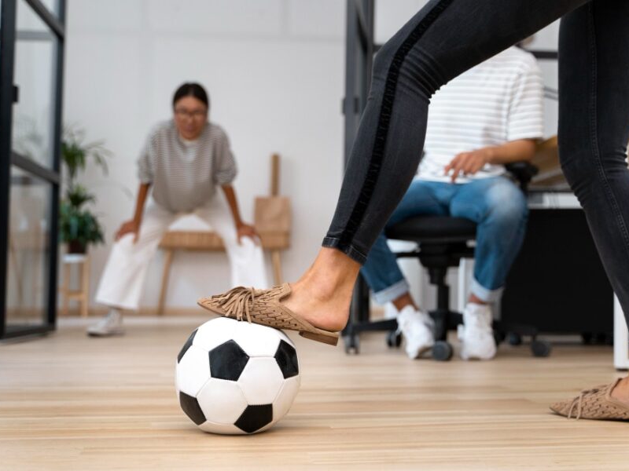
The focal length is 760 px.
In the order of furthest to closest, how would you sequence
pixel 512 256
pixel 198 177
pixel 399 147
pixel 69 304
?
pixel 69 304, pixel 198 177, pixel 512 256, pixel 399 147

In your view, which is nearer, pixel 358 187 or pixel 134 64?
pixel 358 187

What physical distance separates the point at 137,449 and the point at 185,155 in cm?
291

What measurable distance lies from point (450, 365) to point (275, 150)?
424cm

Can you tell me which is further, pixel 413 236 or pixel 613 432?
pixel 413 236

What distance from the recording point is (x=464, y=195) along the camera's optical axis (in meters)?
2.53

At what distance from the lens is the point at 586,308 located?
3078 millimetres

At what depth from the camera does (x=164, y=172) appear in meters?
3.72

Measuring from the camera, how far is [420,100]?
109 cm

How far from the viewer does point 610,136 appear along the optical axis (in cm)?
122

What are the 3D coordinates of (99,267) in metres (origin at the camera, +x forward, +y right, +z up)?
(6.13, -1.73, -0.26)

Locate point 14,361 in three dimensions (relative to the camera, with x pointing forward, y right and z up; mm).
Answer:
(2282, -901, -379)

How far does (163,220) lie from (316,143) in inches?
106

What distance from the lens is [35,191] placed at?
3529 mm

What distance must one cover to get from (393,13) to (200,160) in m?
1.41

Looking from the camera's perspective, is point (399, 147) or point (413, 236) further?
point (413, 236)

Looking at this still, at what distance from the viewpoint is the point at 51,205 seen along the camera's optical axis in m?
3.75

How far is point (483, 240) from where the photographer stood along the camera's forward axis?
2.48 meters

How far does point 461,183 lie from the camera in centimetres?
260

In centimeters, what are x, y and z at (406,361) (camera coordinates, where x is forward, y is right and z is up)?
(240, 29, -40)

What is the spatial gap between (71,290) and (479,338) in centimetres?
424

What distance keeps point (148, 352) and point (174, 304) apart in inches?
139

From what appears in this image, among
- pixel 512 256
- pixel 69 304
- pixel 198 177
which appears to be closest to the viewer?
pixel 512 256
